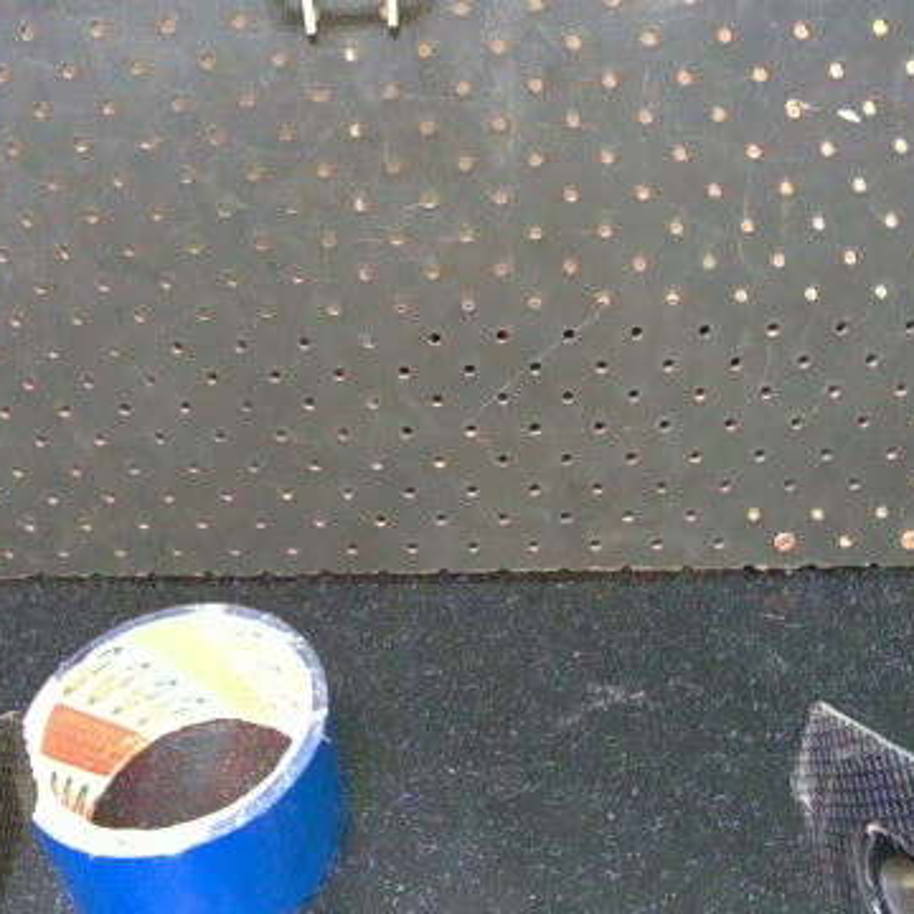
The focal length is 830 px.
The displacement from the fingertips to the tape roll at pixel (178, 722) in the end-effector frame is 0.09 m to the left, 0.15 m down and 0.14 m forward.
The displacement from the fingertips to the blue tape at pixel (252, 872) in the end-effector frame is 0.04 m to the left, 0.12 m down and 0.07 m forward.
